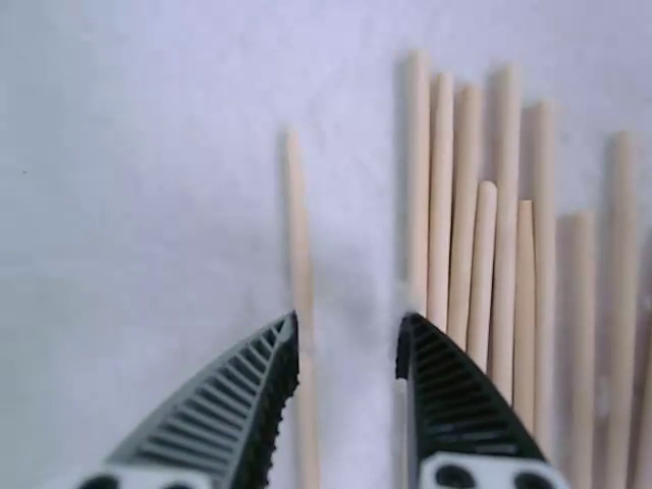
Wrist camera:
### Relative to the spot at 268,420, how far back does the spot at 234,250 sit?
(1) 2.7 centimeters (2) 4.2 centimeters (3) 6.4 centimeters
(2) 4.2 centimeters

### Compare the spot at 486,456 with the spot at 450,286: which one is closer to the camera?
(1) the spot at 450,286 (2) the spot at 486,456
(2) the spot at 486,456

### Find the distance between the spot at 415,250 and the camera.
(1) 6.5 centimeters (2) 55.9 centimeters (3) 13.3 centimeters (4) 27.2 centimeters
(3) 13.3 centimeters

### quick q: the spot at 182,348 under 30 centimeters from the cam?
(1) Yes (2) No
(1) Yes

